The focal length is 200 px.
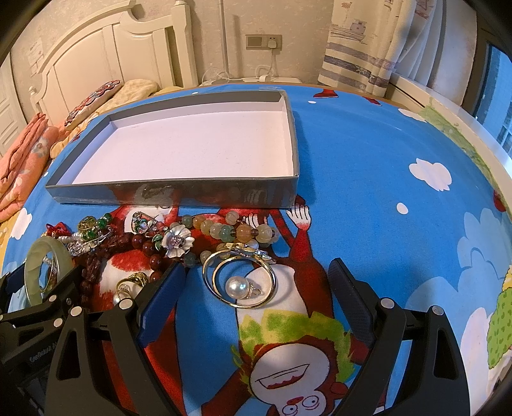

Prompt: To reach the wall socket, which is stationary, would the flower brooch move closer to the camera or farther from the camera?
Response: farther

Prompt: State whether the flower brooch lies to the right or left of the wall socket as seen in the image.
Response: left

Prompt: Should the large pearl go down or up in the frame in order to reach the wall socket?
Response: up

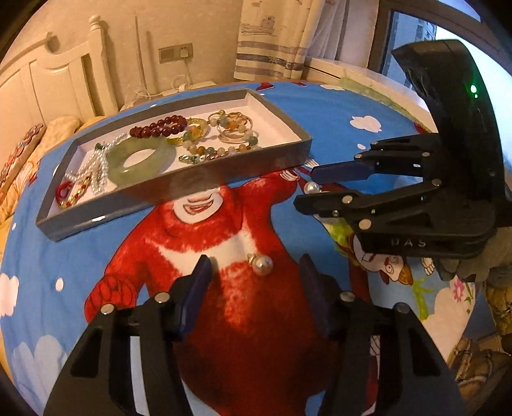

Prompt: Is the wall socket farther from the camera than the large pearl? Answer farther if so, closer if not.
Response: farther

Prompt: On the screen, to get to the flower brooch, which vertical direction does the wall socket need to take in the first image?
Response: down

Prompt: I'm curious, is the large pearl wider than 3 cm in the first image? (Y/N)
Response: N

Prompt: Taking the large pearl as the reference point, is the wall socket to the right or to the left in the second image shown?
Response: left

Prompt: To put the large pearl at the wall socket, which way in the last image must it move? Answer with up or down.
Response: up

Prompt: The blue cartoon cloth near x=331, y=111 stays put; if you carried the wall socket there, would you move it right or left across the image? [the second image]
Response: right

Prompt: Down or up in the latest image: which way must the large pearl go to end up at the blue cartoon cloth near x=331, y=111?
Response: up

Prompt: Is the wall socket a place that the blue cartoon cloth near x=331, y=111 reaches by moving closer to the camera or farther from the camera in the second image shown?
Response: farther

